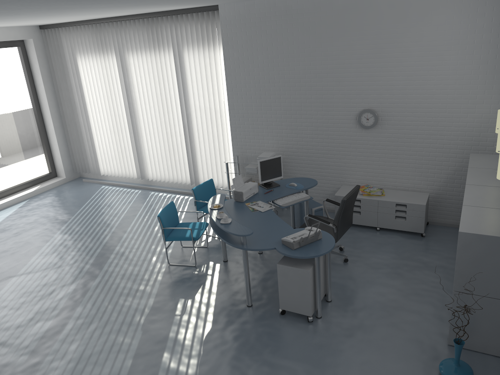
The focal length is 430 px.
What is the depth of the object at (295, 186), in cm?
592.8
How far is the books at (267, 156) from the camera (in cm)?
679.7
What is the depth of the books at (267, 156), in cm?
679.9
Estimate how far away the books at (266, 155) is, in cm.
678.9
